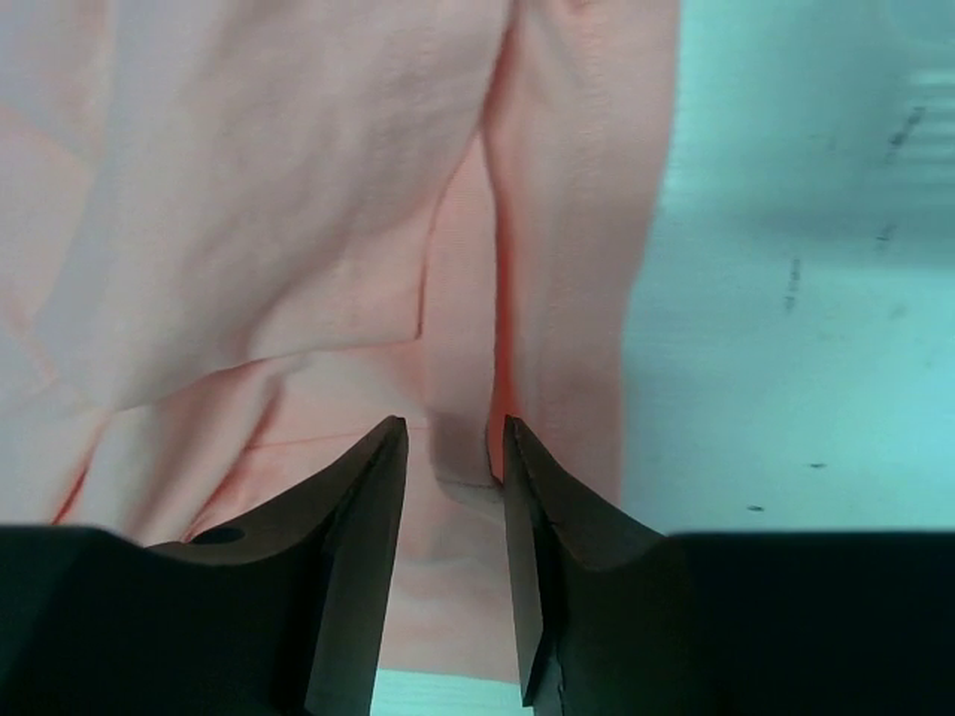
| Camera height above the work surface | 0.17 m. |
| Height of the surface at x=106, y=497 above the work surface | 0.03 m. |
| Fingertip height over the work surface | 0.03 m. |
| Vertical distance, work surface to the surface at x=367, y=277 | 0.02 m. |
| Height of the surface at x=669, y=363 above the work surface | 0.00 m. |
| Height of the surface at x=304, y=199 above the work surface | 0.03 m. |
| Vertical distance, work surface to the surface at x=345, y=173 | 0.03 m. |
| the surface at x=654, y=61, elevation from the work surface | 0.00 m. |
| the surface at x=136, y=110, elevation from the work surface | 0.05 m. |
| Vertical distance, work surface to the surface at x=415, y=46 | 0.03 m. |
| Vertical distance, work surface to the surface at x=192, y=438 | 0.02 m. |
